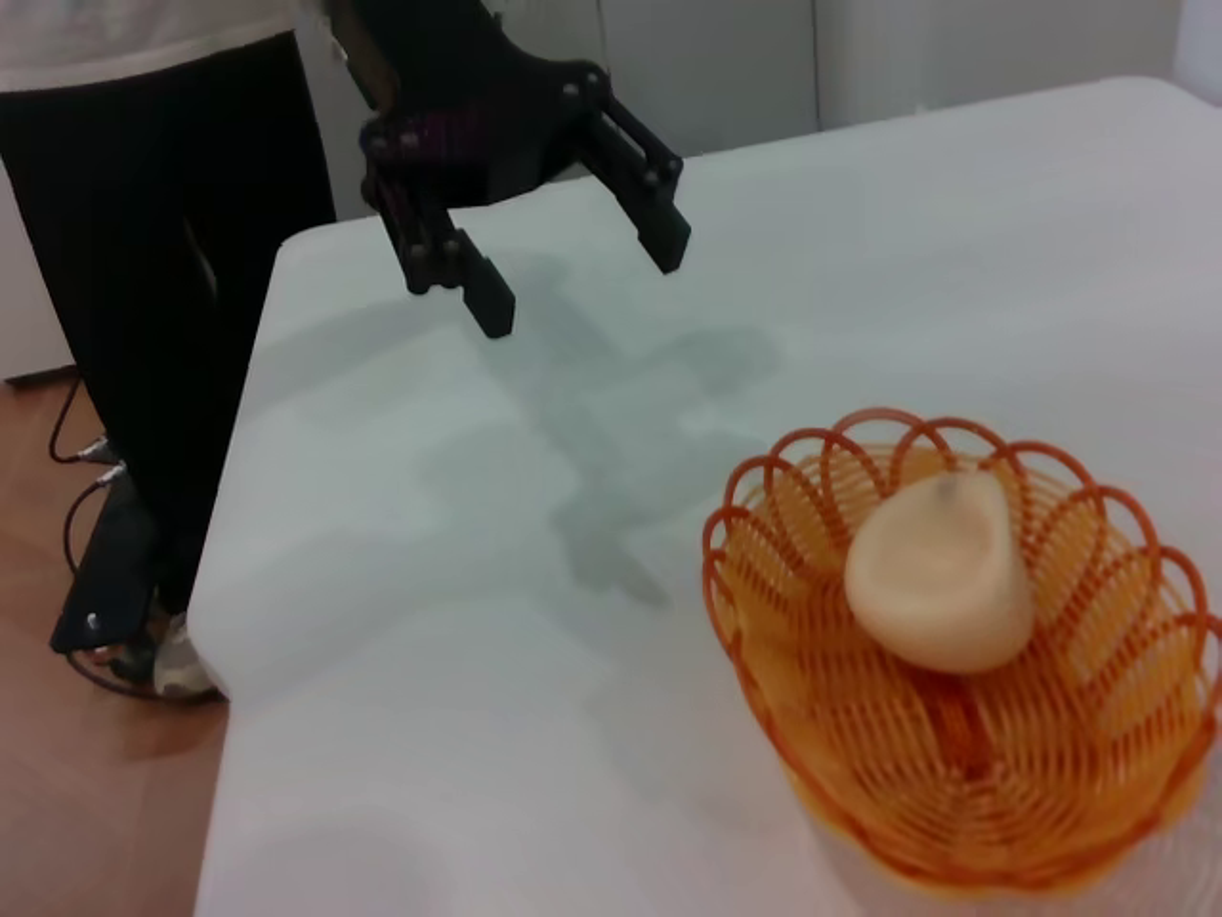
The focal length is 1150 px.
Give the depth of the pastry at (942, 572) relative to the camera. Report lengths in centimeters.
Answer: Maybe 35.2 centimeters.
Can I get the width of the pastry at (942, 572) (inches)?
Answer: Around 2.1 inches across.
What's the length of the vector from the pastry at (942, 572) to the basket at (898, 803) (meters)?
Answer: It's about 0.070 meters.
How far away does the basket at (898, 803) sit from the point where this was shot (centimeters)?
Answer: About 33.0 centimeters.
